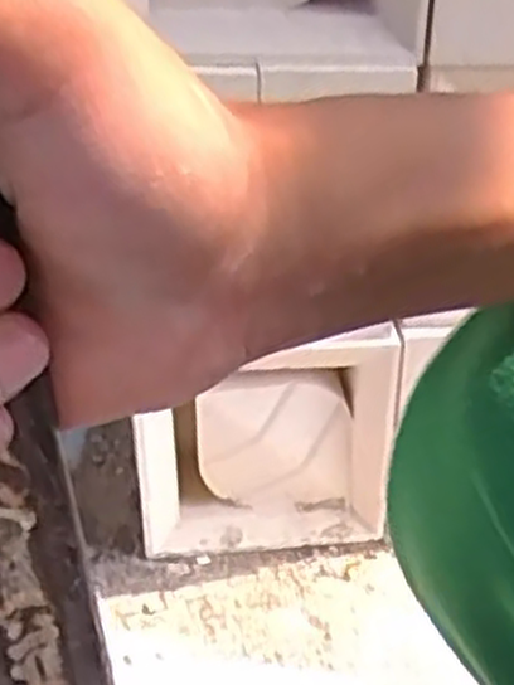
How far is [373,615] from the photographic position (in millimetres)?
784

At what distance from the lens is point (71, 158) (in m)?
0.15

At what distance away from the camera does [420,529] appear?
0.30 metres

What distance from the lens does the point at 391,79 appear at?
65.3cm

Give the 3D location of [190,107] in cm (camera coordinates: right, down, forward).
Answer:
(-1.0, -3.6, 15.7)

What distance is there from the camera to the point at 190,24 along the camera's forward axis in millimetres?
628

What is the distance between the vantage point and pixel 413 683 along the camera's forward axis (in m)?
0.73

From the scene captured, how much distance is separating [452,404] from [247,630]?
1.728 ft

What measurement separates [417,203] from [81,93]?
0.09 meters

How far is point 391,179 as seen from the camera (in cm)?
20.9

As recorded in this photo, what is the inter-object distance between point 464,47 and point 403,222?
47.9cm

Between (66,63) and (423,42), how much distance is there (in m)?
0.55

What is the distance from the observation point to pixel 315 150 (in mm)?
193

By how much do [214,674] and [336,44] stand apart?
44.6cm

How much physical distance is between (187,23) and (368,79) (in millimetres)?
118

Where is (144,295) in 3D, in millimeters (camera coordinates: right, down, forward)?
(-18, -8, 171)

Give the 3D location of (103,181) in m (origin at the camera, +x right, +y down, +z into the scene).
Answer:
(-0.022, -0.023, 0.150)

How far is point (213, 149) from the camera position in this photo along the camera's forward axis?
16.1cm
